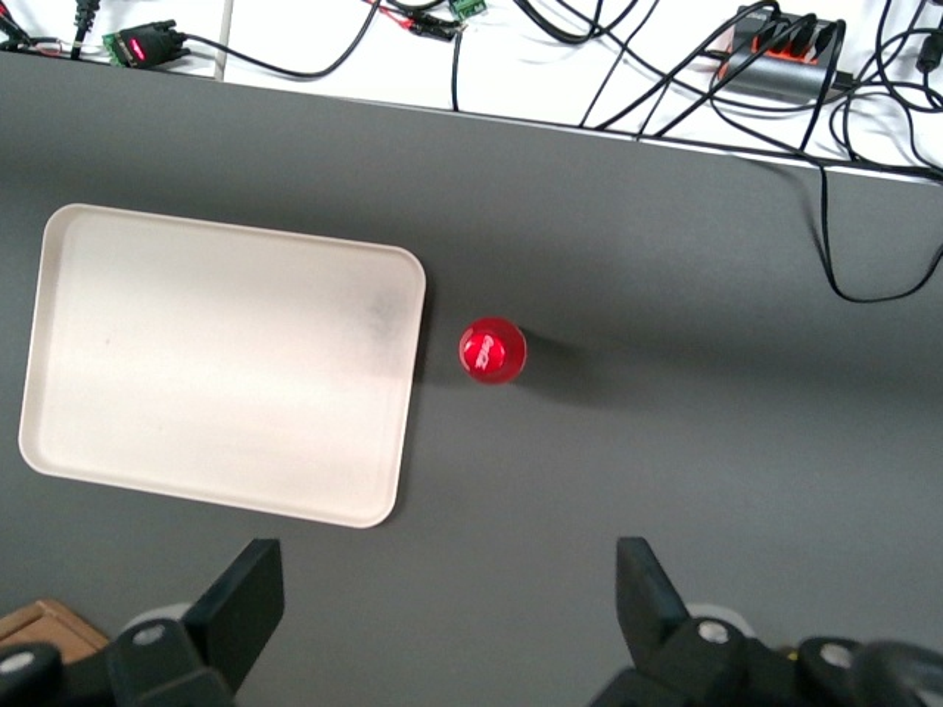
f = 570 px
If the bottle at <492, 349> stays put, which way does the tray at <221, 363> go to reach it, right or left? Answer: right
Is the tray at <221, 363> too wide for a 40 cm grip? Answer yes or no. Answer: No.
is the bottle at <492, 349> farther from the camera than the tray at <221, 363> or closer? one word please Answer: closer
